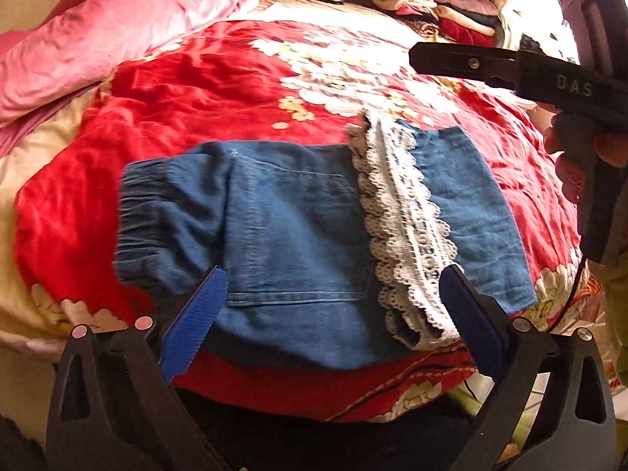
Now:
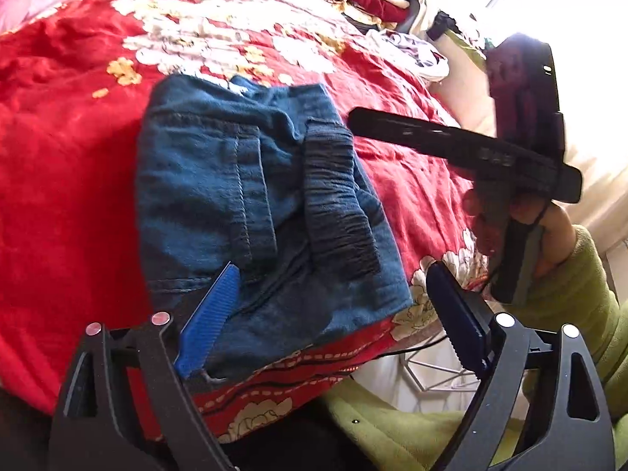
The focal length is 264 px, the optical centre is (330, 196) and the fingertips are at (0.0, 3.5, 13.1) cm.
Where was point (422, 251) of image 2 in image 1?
[542, 263]
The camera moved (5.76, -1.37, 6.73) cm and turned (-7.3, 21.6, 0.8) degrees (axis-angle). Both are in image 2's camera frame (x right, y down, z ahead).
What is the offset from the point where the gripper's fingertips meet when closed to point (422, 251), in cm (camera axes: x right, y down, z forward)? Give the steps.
Match in image 1: (542, 263)
Lens distortion: too large to triangulate
Depth by eye ≈ 25.6 cm
Right of the camera ≈ 9.4 cm
Down from the camera ≈ 5.6 cm
Offset = (right, down, depth) − fingertips = (9.4, 5.6, 25.6) − (0.0, 3.5, 13.1) = (9.4, 2.1, 12.5) cm
Between the fingers? no
